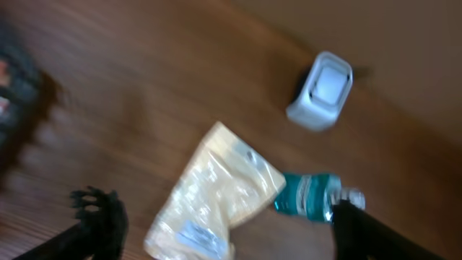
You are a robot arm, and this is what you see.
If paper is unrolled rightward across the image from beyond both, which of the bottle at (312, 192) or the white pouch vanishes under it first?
the white pouch
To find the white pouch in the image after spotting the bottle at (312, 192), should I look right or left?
left
